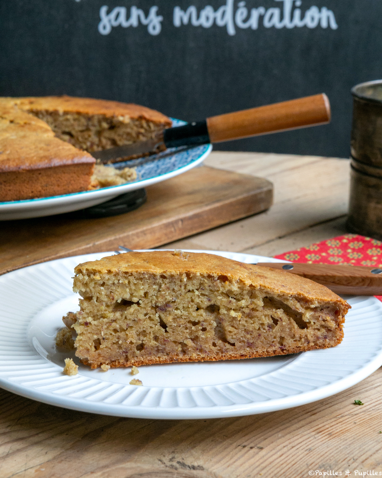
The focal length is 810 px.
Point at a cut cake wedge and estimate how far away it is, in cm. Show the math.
Position in the image: (198, 310)
Edge pixels: (81, 308), (345, 314)
Apparent size = sqrt((345 - 81)**2 + (314 - 308)**2) = 264 px
Real size ~ 12.5 cm
Depth = focal length * real size / apparent size = 810 * 12.5 / 264 = 38.4 cm
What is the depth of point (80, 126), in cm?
65.1
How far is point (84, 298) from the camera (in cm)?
38.1
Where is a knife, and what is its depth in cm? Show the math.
Position in the image: (230, 127)
Edge pixels: (95, 156), (330, 106)
Apparent size = sqrt((330 - 95)**2 + (156 - 106)**2) = 240 px
Real size ~ 16.5 cm
Depth = focal length * real size / apparent size = 810 * 16.5 / 240 = 55.7 cm
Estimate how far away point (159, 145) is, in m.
0.59
